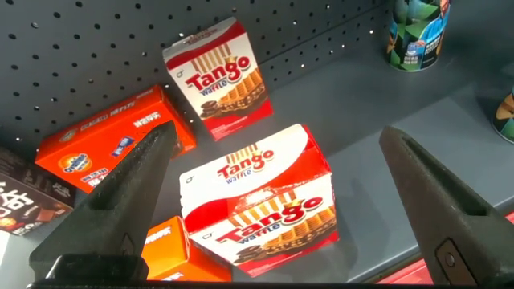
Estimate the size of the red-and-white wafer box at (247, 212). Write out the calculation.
Physical size ≈ 9.5 cm
Endpoints: (190, 237), (330, 176)
Size in the image = √((330 − 190)² + (237 − 176)²) = 153 px
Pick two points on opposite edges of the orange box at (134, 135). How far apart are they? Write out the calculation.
Physical size ≈ 17.7 cm
Endpoints: (56, 174), (179, 114)
Size in the image = √((179 − 56)² + (174 − 114)²) = 137 px
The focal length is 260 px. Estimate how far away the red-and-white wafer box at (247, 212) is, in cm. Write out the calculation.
Depth = focal length × physical size / size in the image = 260 × 9.5 / 153 = 16.1 cm
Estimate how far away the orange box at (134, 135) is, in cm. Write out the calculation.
Depth = focal length × physical size / size in the image = 260 × 17.7 / 137 = 33.6 cm
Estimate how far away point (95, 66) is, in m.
0.312
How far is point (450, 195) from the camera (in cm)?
8.4
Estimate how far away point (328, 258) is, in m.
0.260
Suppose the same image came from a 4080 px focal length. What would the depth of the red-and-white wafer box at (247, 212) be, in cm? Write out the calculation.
Depth = focal length × physical size / size in the image = 4080 × 9.5 / 153 = 253.3 cm
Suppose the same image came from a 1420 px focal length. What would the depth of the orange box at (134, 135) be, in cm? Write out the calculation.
Depth = focal length × physical size / size in the image = 1420 × 17.7 / 137 = 183.5 cm
